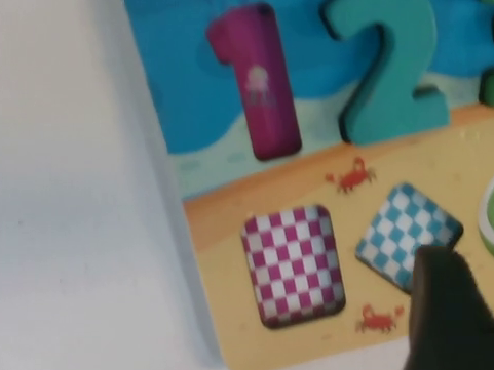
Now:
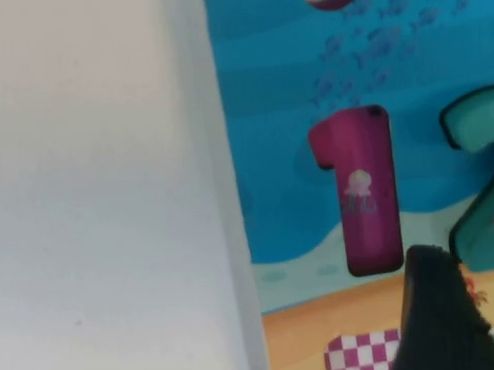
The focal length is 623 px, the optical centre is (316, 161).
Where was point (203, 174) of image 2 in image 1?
[116, 79]
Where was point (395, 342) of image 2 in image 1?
[304, 222]
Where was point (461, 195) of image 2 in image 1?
[345, 80]
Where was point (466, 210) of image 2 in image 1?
[352, 95]
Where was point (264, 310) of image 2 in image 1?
[184, 197]
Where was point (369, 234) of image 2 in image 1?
[268, 121]
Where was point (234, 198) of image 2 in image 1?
[146, 99]
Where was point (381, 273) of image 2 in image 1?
[283, 157]
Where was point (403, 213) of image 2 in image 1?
[297, 102]
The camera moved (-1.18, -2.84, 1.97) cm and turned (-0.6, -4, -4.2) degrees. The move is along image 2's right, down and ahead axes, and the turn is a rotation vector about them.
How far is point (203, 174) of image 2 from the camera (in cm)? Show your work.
Match in image 1: (116, 79)
Lens distortion: small
Corrected for the turn = (116, 79) rotated by (0.6, 4, 4.2) degrees = (169, 61)
Shift in y = 61 - 174 = -113 px
Pixels from centre = 61 - 161 = -100 px
Depth = (focal length * move down - pixels from centre * move ahead) / shift = (623 * (-2.84) - (-100) * 1.97) / (-113) = (-1769.32 - (-197)) / (-113) = -1572.32 / (-113) = 13.9 cm
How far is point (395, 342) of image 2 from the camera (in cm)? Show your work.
Match in image 1: (304, 222)
Lens distortion: small
Corrected for the turn = (304, 222) rotated by (0.6, 4, 4.2) degrees = (343, 216)
Shift in y = 216 - 342 = -126 px
Pixels from centre = 216 - 161 = 55 px
Depth = (focal length * move down - pixels from centre * move ahead) / shift = (623 * (-2.84) - 55 * 1.97) / (-126) = (-1769.32 - 108.35) / (-126) = -1877.67 / (-126) = 14.9 cm
